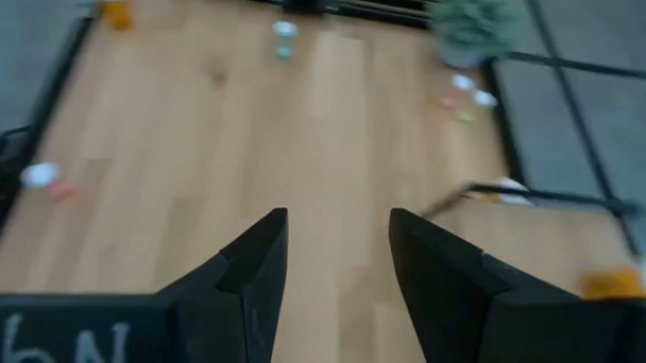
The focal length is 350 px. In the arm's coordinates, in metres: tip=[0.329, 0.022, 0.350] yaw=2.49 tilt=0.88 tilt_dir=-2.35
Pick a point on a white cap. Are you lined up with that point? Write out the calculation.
White cap: pixel (40, 175)
Where the gripper would land if lowered straight down: (272, 329)
Error right in the picture ~ -0.280 m
Error up in the picture ~ 0.153 m
Picture right, in the arm's axes = (cos(yaw), sin(yaw)) = (cos(2.49), sin(2.49)) = (-0.795, 0.606)
Picture up, in the arm's axes = (-sin(yaw), cos(yaw)) = (-0.606, -0.795)
Move = error right * picture right + error up * picture up = -0.280 * (-0.795, 0.606) + 0.153 * (-0.606, -0.795) = (0.130, -0.291) m
New position = tip + move = (0.329, 0.022) + (0.130, -0.291) = (0.459, -0.269) m
Distance to move = sqrt(0.130**2 + (-0.291)**2) = 0.319 m
Lined up (within 0.02 m)? 0.319 >= 0.02, so no
